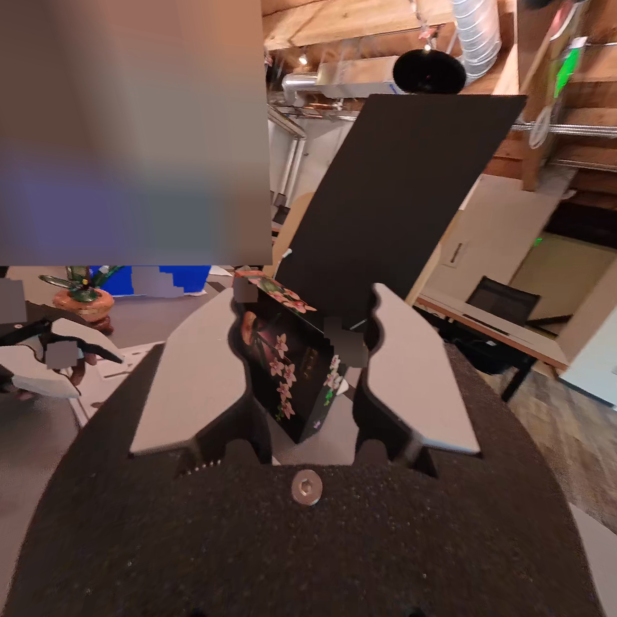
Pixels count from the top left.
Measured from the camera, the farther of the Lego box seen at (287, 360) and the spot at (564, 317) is the spot at (564, 317).
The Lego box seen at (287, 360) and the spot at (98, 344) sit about 24.3 centimetres from each other.
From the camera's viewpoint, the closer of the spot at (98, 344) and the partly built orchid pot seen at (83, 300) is the spot at (98, 344).
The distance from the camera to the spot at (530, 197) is 472.9 centimetres.
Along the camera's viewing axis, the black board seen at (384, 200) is 47.0 centimetres out.
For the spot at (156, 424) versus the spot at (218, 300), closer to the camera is the spot at (156, 424).
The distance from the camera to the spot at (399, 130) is 48.1 centimetres.
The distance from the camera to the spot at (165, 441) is 6.0 centimetres.
